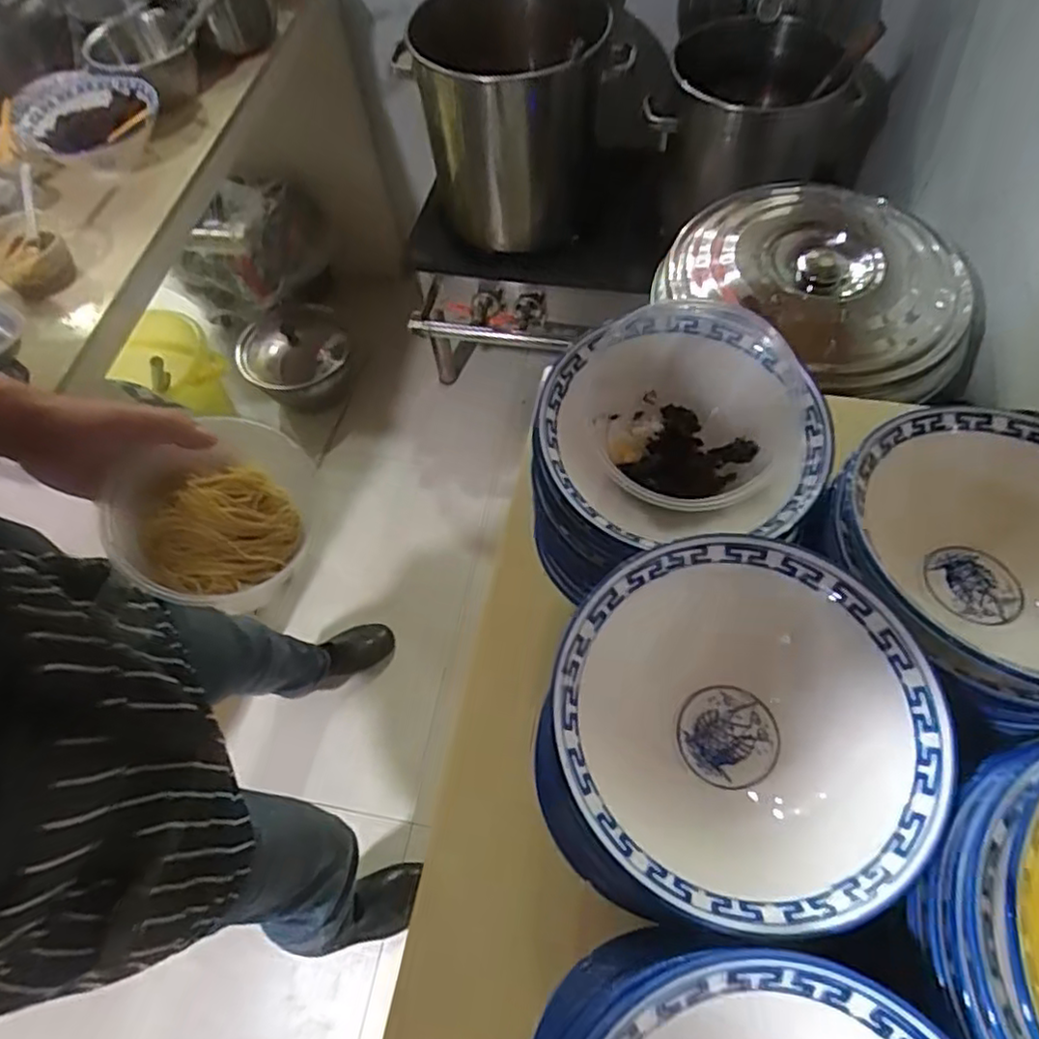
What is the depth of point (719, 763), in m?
0.340
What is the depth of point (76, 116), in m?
0.977
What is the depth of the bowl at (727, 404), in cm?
47.3
